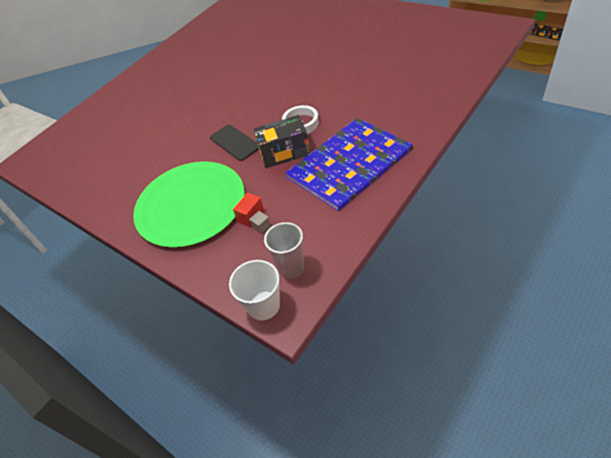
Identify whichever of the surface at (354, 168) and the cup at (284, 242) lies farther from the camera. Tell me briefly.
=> It would be the surface at (354, 168).
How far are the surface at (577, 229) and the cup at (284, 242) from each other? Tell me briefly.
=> Around 139.4 cm, point to point.
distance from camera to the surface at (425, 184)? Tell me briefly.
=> Close to 208.5 cm.
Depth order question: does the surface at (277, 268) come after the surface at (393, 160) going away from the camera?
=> no
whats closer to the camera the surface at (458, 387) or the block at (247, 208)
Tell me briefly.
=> Should be the block at (247, 208).
